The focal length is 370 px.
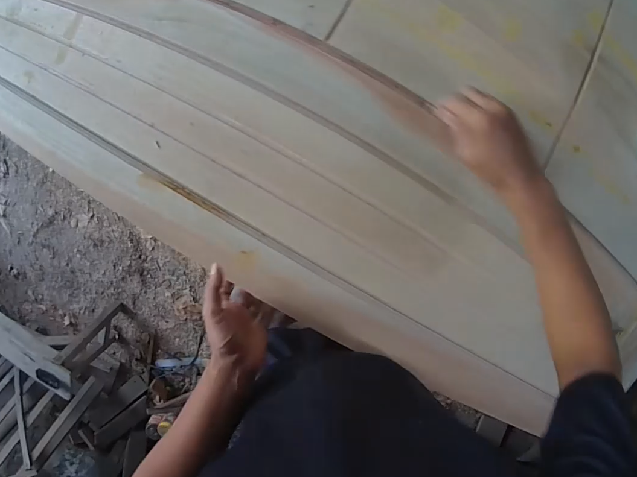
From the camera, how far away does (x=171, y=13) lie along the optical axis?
0.412 meters

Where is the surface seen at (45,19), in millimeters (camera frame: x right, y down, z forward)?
(-443, -365, 406)

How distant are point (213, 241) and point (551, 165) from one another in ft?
1.576

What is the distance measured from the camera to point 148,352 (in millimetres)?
1544

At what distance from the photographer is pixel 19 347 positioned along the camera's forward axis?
3.367 ft

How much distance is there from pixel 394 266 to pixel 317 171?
0.159 meters

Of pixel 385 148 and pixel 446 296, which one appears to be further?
pixel 446 296

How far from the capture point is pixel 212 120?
451mm

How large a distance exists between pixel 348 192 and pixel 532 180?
0.741 feet

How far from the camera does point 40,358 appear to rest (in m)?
1.022

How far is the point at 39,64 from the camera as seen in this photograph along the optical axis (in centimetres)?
42.6

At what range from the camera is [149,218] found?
0.484 meters

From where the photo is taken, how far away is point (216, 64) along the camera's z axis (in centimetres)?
42.9

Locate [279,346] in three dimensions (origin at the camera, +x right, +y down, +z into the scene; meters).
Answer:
(-0.056, 0.163, 0.541)

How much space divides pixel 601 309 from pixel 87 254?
5.741ft

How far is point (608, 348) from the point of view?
299mm

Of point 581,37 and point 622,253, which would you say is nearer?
point 581,37

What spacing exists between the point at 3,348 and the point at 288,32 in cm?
155.2

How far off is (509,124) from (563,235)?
134 mm

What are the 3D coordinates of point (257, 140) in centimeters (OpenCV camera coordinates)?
(-7.6, -12.4, 45.5)
